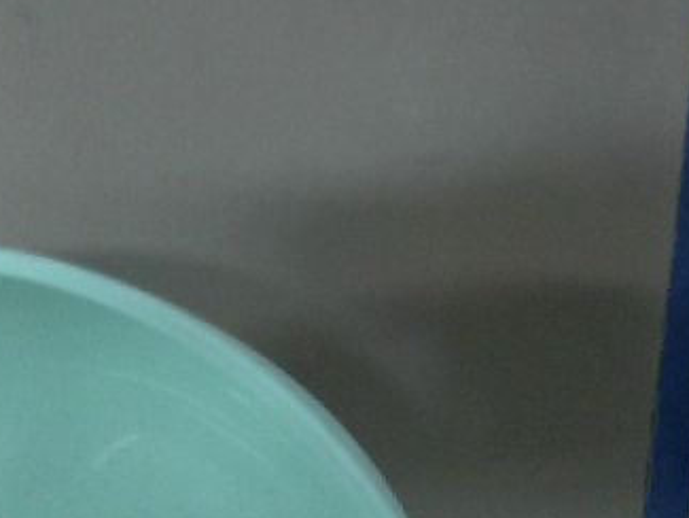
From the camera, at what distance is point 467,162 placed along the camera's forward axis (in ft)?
0.68

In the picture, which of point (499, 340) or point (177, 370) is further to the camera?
point (499, 340)

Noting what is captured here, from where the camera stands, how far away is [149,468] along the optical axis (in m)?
0.18

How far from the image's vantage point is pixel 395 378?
0.692ft

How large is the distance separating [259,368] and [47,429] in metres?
0.04

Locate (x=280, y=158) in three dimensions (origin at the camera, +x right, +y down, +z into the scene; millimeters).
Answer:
(-13, -21, 213)

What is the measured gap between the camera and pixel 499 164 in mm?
208

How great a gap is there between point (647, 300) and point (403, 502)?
0.07 m

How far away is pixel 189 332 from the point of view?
0.17 m

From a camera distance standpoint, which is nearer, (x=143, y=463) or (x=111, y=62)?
(x=143, y=463)

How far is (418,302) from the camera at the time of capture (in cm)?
21.0

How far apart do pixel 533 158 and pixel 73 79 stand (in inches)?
3.91

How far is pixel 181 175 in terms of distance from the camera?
0.22 metres

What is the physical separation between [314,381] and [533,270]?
2.07 inches

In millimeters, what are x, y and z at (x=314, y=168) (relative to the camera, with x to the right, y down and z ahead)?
(-6, -19, 212)

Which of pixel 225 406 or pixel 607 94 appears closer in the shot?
pixel 225 406

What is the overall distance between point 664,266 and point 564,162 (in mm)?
30

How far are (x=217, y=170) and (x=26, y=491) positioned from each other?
0.253ft

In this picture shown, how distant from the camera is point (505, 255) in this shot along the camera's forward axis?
208 mm

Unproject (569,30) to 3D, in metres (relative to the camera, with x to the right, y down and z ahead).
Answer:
(0.046, -0.046, 0.206)

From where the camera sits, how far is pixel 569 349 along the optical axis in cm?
20.7
